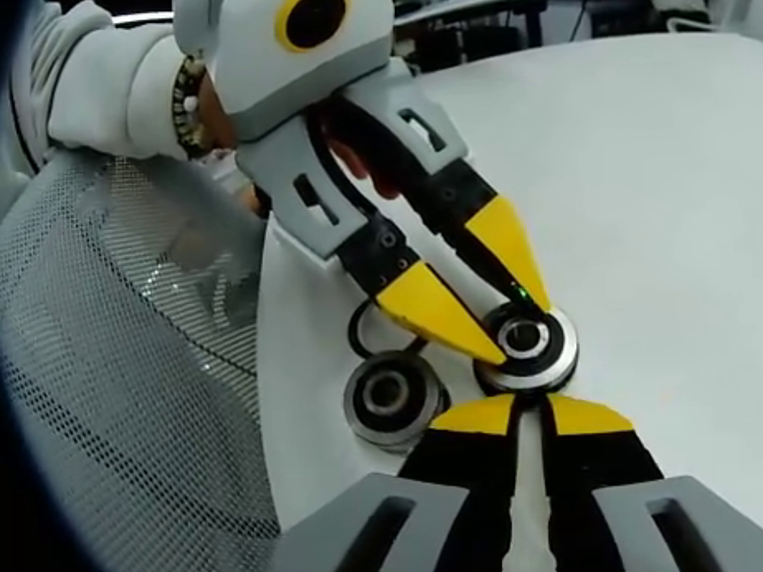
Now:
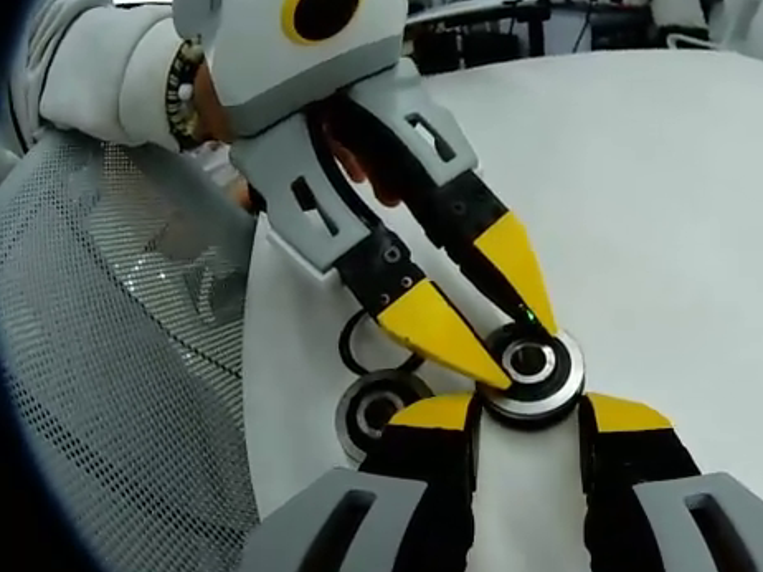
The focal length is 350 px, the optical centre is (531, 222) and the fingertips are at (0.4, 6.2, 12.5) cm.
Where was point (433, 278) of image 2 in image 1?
[428, 260]
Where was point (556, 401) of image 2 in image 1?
[550, 375]
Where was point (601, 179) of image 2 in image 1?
[595, 163]
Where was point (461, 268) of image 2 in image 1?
[457, 252]
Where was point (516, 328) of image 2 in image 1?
[511, 306]
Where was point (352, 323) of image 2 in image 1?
[359, 312]
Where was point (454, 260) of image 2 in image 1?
[450, 244]
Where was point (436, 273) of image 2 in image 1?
[432, 257]
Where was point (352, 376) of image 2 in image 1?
[359, 359]
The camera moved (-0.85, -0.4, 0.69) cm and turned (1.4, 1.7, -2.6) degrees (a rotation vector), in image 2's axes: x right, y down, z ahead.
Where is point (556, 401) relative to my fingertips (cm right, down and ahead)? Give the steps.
Same point in image 1: (550, 375)
Lens distortion: too large to triangulate
Estimated depth ≈ 11.1 cm
Right of the camera ≈ 0.9 cm
Down from the camera ≈ 6.3 cm
From the fingertips = (right, down, depth) − fingertips = (0.9, 6.3, 11.1) − (0.4, 6.2, 12.5) = (0.5, 0.1, -1.4) cm
Between the fingers? yes
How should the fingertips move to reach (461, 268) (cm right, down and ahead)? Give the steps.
Same point in image 1: (457, 252)
Lens distortion: small
Corrected for the turn = (457, 252) rotated by (-1.4, -1.7, 2.6) degrees = (444, 257)
Parallax in x = 444 − 461 = -17 px
Pixels from centre = 444 − 531 = -87 px
Depth = (focal length × move right − pixels from centre × move ahead) ÷ parallax = (350 × (-0.85) − (-87) × 0.69) ÷ (-17) = (-297.5 − (-60.03)) ÷ (-17) = -237.47 ÷ (-17) = 14.0 cm
Right of the camera = (x − centre x) × depth ÷ focal length = (461 − 531) × 14.0 ÷ 350 = -2.8 cm
Down from the camera = (y − centre y) × depth ÷ focal length = (268 − 222) × 14.0 ÷ 350 = 1.8 cm
From the fingertips = (right, down, depth) − fingertips = (-2.8, 1.8, 14.0) − (0.4, 6.2, 12.5) = (-3.2, -4.4, 1.5) cm
Between the fingers? no
